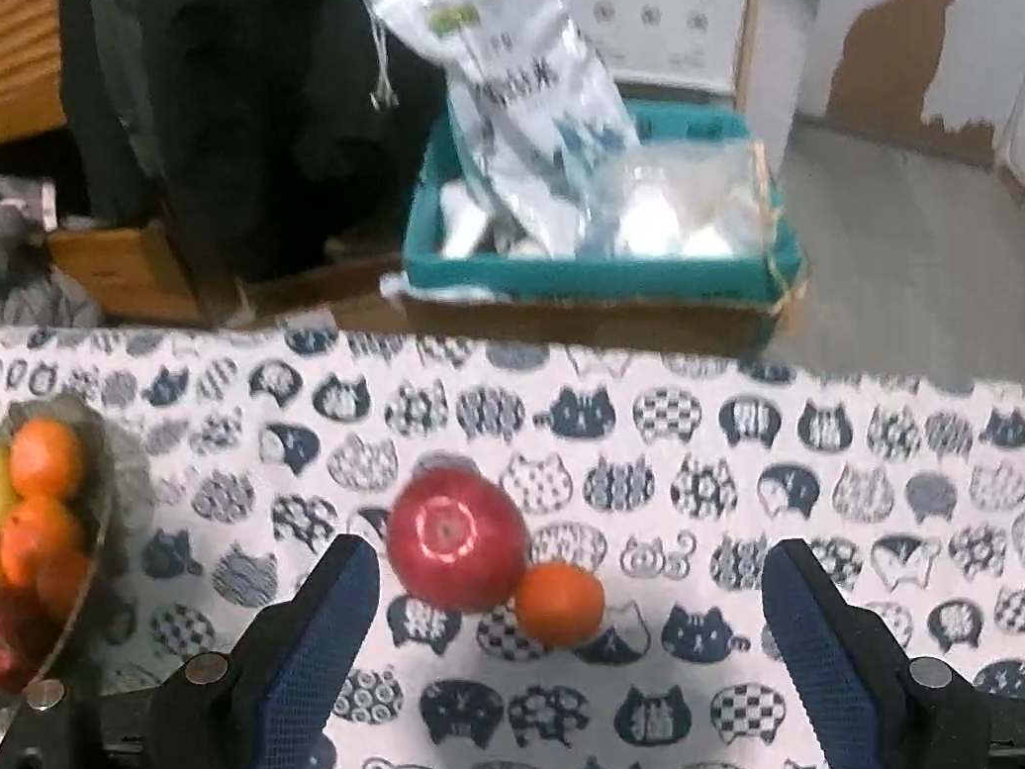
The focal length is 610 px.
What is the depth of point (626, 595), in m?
0.31
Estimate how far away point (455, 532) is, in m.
0.27
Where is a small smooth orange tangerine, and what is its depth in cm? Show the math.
Position in the image: (561, 603)
Edges: (517, 587), (601, 623)
Span in pixels = √((601 − 517)² + (623 − 587)²) = 91 px
True span ≈ 4.3 cm
Distance = focal length × true span / span in pixels = 610 × 4.3 / 91 = 28.8 cm
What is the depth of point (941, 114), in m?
1.34
